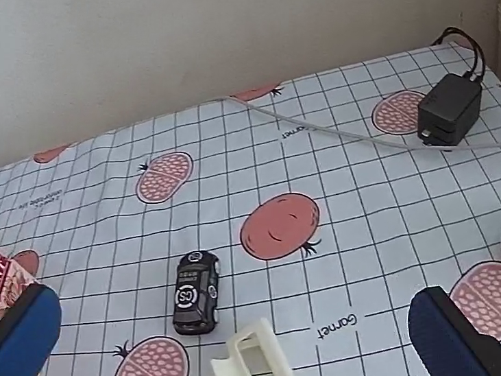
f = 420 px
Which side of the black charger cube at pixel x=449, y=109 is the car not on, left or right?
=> right
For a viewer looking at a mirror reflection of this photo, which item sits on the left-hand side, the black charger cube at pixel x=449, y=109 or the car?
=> the black charger cube
